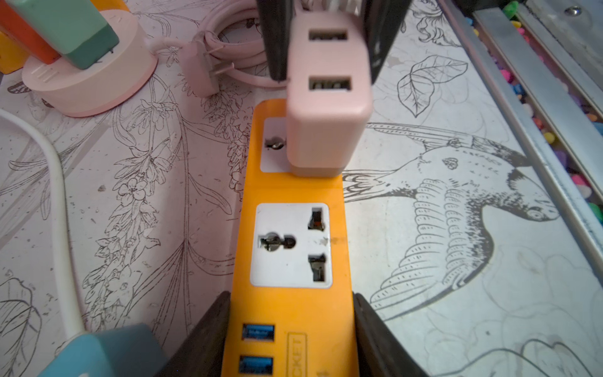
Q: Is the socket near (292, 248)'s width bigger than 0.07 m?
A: No.
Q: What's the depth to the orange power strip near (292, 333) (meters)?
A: 0.076 m.
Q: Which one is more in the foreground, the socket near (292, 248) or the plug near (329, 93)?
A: The plug.
